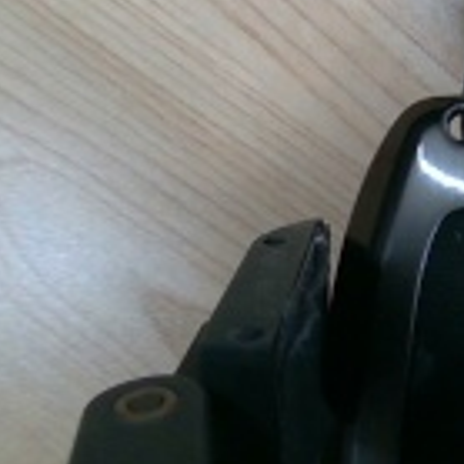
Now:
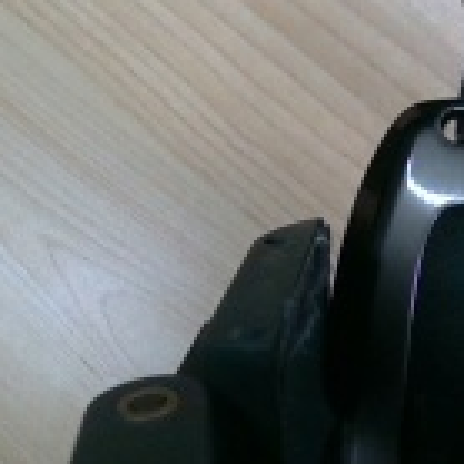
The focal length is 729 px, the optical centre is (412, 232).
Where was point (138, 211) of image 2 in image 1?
[48, 20]
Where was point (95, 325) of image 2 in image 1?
out of view
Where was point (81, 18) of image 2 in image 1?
out of view
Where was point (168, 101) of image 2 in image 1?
out of view
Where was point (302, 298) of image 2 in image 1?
on the gripper
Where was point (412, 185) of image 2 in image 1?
moved
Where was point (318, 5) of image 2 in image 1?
out of view
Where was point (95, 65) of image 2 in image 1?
out of view
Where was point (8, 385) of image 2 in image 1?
out of view
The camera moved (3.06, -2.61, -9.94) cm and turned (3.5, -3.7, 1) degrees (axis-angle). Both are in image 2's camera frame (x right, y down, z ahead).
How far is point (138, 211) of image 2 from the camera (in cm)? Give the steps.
Match in image 1: (48, 20)
Lens distortion: small
With the camera's turn undone = (48, 20) rotated by (-3.5, 3.7, -1) degrees = (107, 79)
Disparity in y = 79 - 211 = -132 px
Pixels from centre = 79 - 232 = -153 px
Depth = (focal length * move down - pixels from centre * move ahead) / disparity = (729 * (-2.61) - (-153) * (-9.94)) / (-132) = (-1902.69 - 1520.82) / (-132) = -3423.51 / (-132) = 25.9 cm
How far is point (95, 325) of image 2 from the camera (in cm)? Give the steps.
Match in image 1: out of view, so can't triangulate
Depth by eye ~ 26.0 cm
